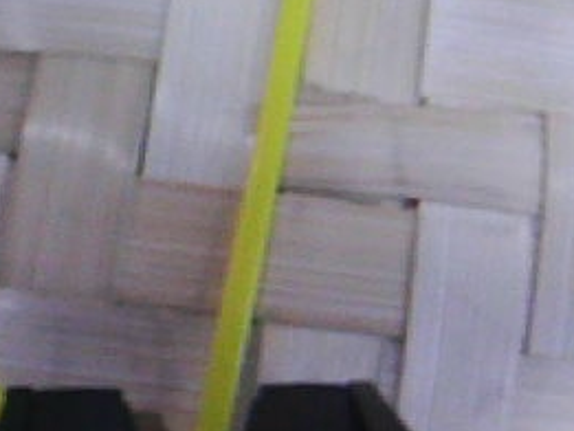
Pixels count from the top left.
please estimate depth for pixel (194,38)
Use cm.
13.8 centimetres

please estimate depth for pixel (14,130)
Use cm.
13.4 centimetres

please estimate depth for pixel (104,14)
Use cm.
13.7 centimetres

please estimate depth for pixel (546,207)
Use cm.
14.6 centimetres

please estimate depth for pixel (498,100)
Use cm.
14.6 centimetres

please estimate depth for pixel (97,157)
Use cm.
13.4 centimetres

